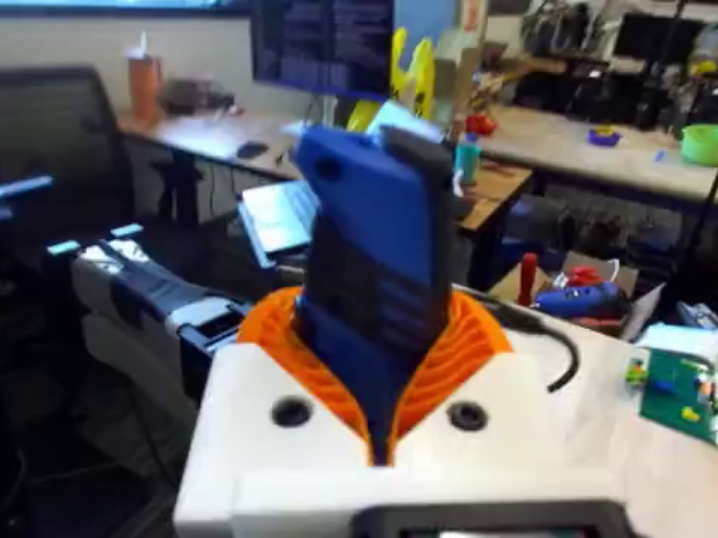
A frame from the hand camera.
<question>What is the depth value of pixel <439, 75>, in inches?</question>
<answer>90 inches</answer>
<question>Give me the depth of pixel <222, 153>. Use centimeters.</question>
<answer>177 centimeters</answer>
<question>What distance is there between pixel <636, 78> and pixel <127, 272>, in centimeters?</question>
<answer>452 centimeters</answer>
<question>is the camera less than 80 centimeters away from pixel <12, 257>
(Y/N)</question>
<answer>N</answer>
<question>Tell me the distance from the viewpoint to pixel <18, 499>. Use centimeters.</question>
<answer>129 centimeters</answer>
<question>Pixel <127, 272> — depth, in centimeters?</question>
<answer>48 centimeters</answer>
